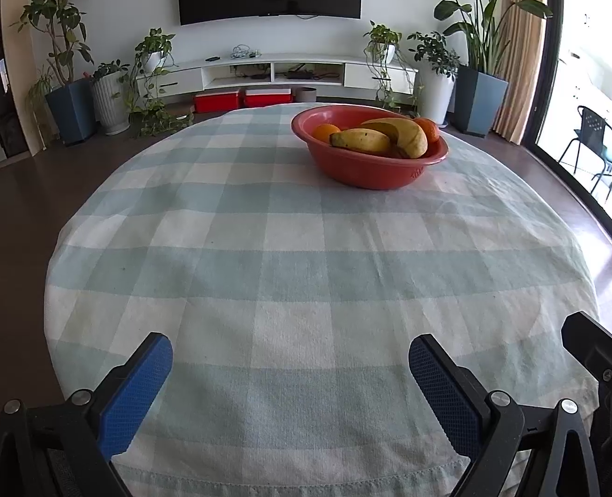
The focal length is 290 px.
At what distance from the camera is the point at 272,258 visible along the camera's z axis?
241 mm

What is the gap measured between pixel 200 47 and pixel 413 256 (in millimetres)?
2338

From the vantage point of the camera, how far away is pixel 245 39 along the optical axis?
1748 millimetres

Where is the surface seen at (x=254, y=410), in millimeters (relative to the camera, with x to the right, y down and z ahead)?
(-29, 95, 148)

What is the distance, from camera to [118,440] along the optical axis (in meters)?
0.056

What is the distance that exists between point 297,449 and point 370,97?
2.478 metres

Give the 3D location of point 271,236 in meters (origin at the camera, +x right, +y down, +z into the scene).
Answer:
(-0.031, -0.011, 0.261)

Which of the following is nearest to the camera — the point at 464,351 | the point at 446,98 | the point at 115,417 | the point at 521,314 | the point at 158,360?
the point at 115,417

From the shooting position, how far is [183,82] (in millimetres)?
1654

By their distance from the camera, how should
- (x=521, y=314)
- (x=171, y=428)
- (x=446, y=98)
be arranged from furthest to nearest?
(x=446, y=98)
(x=521, y=314)
(x=171, y=428)

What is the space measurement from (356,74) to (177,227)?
6.295 feet

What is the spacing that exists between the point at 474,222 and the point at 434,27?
2366 mm

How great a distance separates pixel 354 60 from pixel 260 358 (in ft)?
6.735

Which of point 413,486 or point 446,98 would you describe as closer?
point 413,486

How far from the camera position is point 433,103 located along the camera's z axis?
71.83 inches

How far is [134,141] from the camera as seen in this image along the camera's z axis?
1.660 meters

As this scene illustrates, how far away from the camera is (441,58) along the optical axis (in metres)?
1.586

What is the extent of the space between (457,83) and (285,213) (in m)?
2.354

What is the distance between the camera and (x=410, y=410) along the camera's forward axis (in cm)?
14.9

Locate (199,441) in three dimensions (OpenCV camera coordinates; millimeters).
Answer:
(-59, 109, 128)

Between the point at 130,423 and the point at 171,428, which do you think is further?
the point at 171,428

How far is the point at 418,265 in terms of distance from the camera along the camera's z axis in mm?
243
